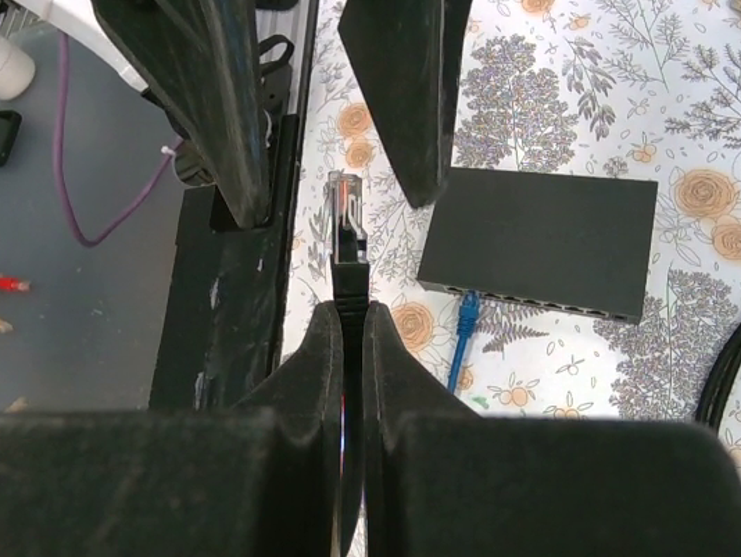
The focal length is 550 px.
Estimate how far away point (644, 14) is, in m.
0.463
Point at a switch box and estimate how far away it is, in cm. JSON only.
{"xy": [543, 236], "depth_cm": 39.8}
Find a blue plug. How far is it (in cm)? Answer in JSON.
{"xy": [468, 314], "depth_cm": 40.5}
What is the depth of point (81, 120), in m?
0.708
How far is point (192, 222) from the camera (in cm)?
56.3
